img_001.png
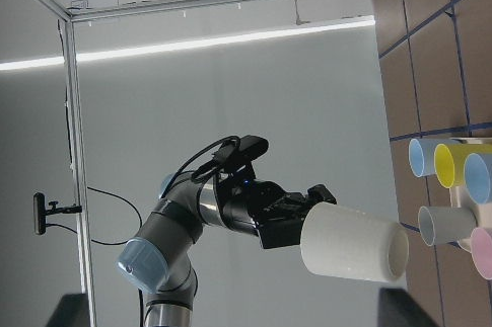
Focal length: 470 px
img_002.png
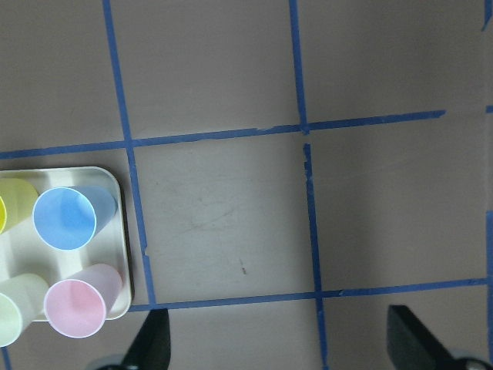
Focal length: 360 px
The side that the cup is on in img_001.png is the right.
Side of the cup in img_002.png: left.
